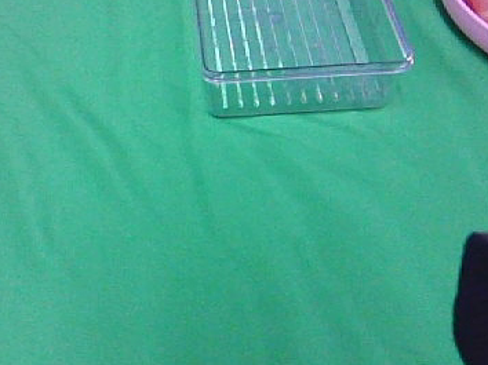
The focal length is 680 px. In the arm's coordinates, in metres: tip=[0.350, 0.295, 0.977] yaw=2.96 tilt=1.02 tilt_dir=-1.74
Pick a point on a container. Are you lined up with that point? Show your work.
Container: at (297, 88)
Spot straight below the gripper: below the picture
Error right in the picture ≈ 0.078 m
Error up in the picture ≈ 0.242 m
Picture right, in the arm's axes = (cos(yaw), sin(yaw)) = (cos(2.96), sin(2.96)) = (-0.984, 0.181)
Picture up, in the arm's axes = (-sin(yaw), cos(yaw)) = (-0.181, -0.984)
Move = error right × picture right + error up × picture up = 0.078 × (-0.984, 0.181) + 0.242 × (-0.181, -0.984) = (-0.121, -0.224) m
Goal = tip + move = (0.350, 0.295) + (-0.121, -0.224) = (0.229, 0.071) m
Distance to move = √((-0.121)² + (-0.224)²) = 0.255 m
Lined up (within 0.02 m)? 0.255 ≥ 0.02, so no
